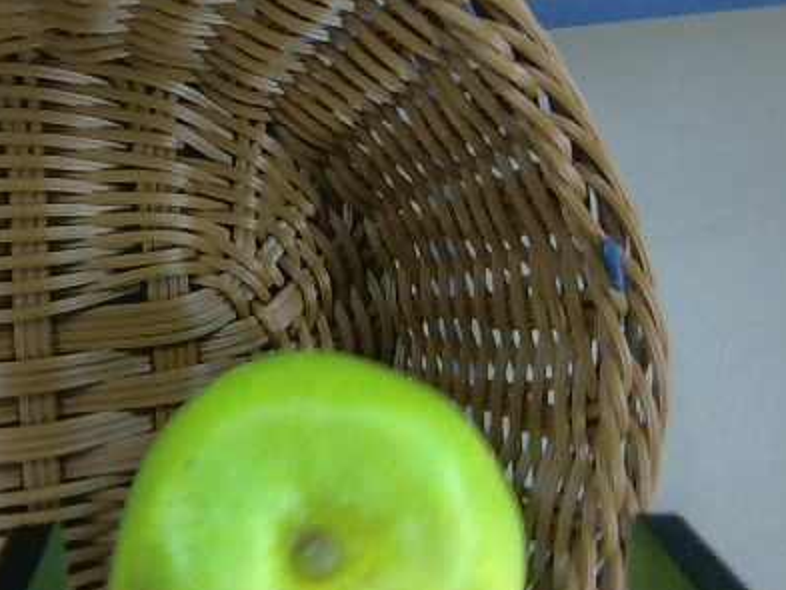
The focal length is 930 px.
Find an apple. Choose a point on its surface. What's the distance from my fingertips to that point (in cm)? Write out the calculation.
Where the fingertips would meet: pixel (340, 538), depth ≈ 16.0 cm
Apple: pixel (323, 533), depth ≈ 17.6 cm
Ahead = object depth - fingertip depth = 17.6 - 16.0 = 1.6 cm
Right of the fingertips ≈ -0.2 cm
Down from the fingertips ≈ 0.5 cm
Straight-line distance = √(ahead² + right² + down²) = √(1.6² + (-0.2)² + 0.5²) = 1.7 cm
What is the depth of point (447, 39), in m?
0.18
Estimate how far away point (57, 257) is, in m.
0.21
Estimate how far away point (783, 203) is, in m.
0.29
